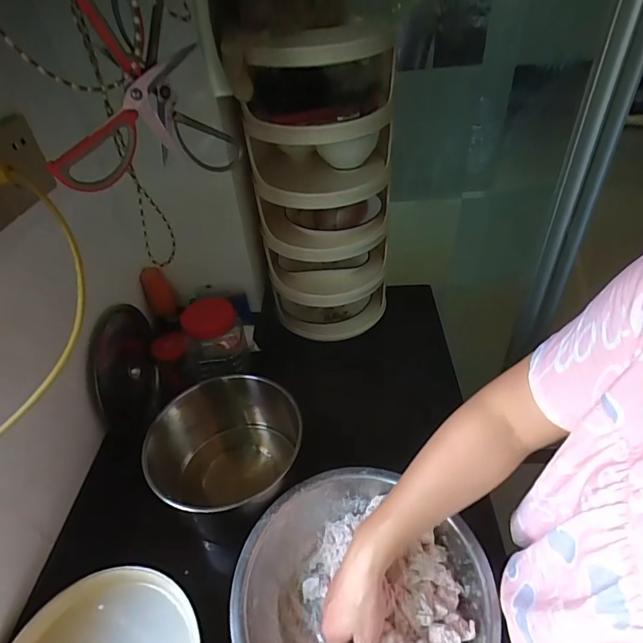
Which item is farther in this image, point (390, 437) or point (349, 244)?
point (390, 437)

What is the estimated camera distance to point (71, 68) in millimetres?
422

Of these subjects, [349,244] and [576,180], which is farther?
[576,180]

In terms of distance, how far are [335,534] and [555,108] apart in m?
1.043

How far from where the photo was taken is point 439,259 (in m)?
1.057

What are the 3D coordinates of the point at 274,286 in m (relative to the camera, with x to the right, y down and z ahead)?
(-0.095, -0.070, 0.865)

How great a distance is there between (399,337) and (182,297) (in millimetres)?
452

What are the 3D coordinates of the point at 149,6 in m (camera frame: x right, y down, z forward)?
(-0.148, -0.271, 0.373)

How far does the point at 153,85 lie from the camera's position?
0.434 m

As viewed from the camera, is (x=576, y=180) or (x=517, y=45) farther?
(x=576, y=180)

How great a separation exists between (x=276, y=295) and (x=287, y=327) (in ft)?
0.238

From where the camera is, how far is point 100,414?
0.623 meters

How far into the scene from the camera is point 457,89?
2.461 feet

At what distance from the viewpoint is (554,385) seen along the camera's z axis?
35.1cm

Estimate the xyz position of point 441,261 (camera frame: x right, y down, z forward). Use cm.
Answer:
(29.5, -14.7, 106.4)

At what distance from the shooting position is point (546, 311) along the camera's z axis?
1.175 meters

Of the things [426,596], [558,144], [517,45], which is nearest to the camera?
[426,596]

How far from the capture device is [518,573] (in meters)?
0.433

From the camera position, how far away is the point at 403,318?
93.0 cm

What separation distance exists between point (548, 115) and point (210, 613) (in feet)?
3.917

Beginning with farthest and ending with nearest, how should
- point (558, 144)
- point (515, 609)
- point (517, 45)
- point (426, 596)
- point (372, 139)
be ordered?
point (558, 144) > point (517, 45) > point (372, 139) > point (426, 596) > point (515, 609)

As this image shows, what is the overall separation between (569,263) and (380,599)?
0.955 metres

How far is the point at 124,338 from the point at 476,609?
2.120 feet
